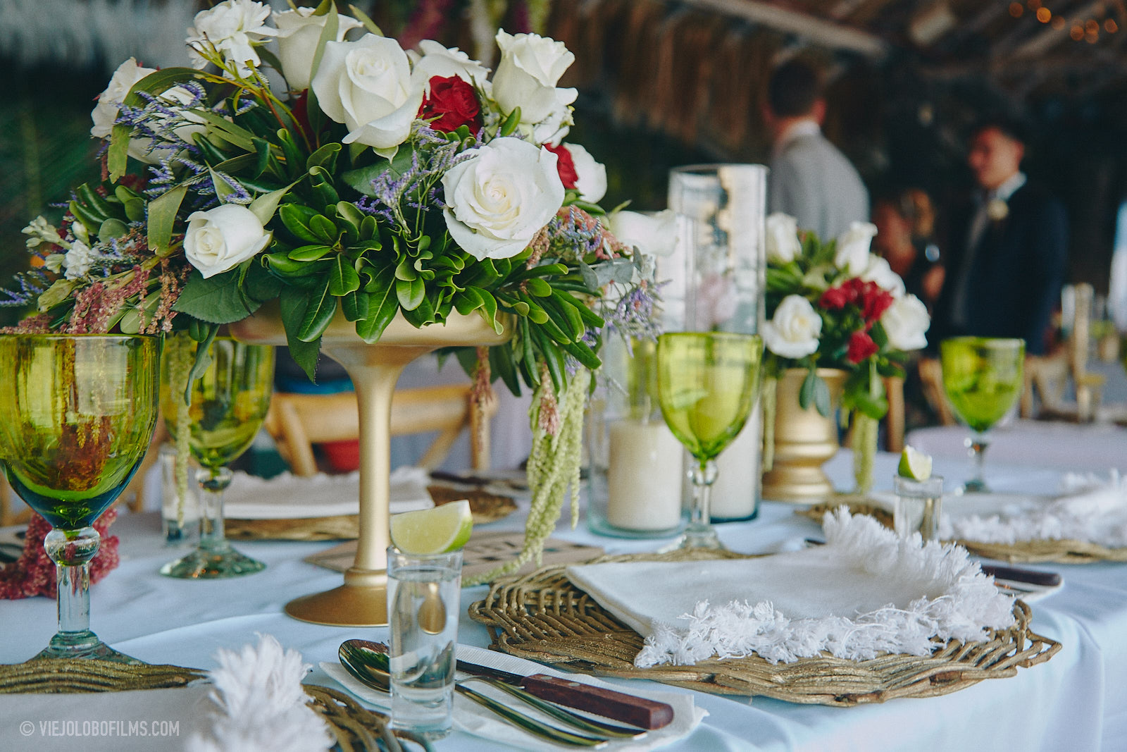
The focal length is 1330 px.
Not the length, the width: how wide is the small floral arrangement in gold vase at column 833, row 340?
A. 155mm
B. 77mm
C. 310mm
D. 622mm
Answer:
A. 155mm
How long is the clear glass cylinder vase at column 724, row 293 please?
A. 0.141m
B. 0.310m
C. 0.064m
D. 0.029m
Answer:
B. 0.310m
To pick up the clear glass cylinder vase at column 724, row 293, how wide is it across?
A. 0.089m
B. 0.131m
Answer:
A. 0.089m
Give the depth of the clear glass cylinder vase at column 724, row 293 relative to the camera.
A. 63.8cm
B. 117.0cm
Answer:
B. 117.0cm
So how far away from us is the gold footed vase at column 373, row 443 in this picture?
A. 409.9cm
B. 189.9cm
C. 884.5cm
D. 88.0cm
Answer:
D. 88.0cm
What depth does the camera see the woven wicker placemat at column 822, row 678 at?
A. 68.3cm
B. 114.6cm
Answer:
A. 68.3cm
